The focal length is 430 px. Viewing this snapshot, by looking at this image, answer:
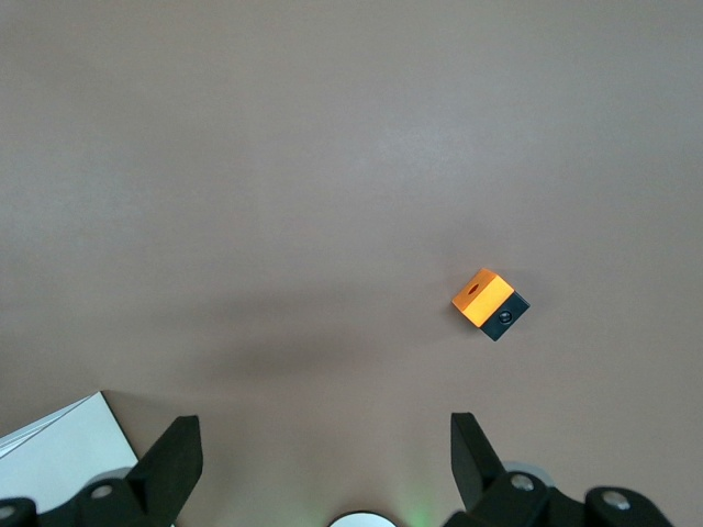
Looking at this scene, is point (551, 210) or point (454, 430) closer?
point (454, 430)

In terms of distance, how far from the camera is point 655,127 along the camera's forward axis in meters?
0.618

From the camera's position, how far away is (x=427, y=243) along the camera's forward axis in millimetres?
649

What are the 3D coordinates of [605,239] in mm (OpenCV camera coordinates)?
(383, -39, 642)

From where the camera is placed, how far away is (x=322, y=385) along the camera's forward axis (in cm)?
68.5

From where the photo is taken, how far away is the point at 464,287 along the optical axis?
657 millimetres

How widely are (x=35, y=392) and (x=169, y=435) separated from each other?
74.6cm

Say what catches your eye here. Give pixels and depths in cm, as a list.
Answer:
- orange block (491, 304): 58.2 cm

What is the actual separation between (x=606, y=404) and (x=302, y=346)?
0.499 metres

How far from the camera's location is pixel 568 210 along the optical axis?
2.092 ft

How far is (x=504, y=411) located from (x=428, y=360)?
0.151 meters

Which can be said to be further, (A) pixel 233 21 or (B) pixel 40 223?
(B) pixel 40 223

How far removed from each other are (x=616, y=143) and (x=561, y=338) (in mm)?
305

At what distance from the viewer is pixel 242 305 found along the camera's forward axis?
67.0cm

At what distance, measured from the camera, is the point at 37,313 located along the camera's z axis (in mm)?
678

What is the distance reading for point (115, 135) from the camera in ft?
2.091

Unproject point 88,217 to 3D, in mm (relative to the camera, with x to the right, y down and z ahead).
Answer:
(-414, -74, 656)
